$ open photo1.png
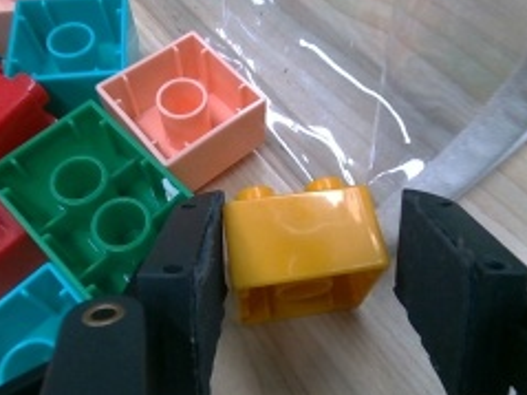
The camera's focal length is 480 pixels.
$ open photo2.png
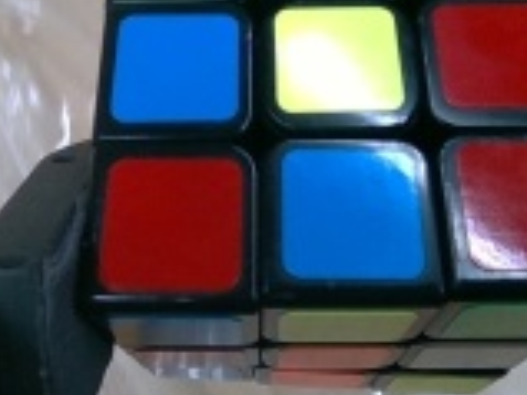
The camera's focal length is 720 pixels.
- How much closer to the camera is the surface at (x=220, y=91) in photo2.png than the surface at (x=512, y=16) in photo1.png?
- 3.5 inches
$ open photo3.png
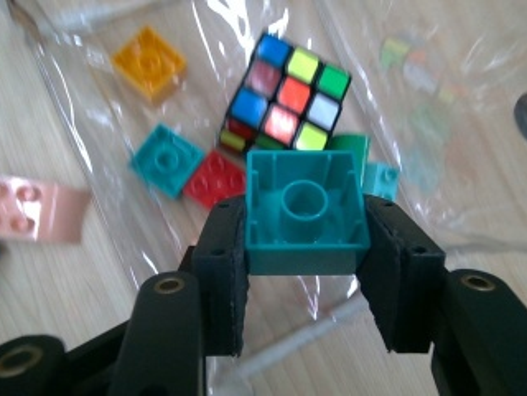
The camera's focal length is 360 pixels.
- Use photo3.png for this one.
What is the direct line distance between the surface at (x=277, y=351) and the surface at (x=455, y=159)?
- About 7.6 inches
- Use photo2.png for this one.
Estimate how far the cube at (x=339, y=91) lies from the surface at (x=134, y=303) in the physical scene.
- About 1.3 inches
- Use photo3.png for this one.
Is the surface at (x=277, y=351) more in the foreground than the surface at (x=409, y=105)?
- Yes
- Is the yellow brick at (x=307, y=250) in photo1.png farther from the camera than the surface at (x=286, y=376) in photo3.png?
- No
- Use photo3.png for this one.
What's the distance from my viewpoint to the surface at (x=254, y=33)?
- About 9.8 inches
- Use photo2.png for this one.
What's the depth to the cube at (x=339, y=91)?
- About 3.3 inches
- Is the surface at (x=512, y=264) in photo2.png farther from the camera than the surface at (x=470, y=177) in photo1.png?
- No
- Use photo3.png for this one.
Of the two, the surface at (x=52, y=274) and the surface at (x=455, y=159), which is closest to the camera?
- The surface at (x=52, y=274)
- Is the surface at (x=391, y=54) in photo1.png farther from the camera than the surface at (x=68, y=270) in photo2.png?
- Yes
